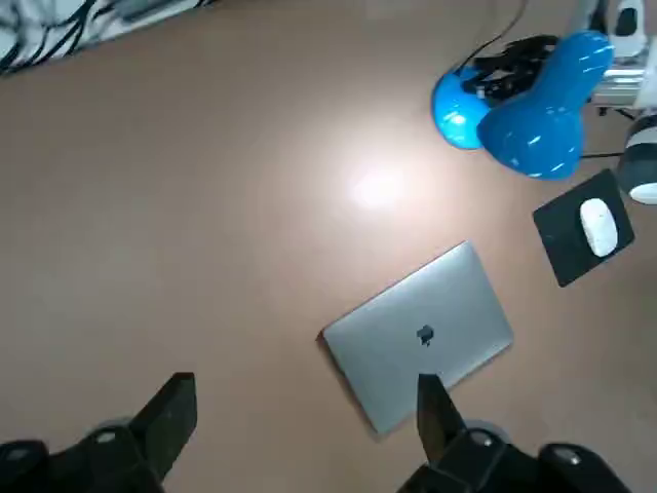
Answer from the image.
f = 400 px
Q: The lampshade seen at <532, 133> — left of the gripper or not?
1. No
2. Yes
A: 1
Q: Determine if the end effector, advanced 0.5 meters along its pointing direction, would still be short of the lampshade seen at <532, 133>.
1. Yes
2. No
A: 2
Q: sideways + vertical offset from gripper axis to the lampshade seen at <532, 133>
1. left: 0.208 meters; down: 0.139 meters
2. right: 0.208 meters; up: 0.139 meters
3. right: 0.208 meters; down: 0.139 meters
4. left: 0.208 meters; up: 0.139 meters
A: 2
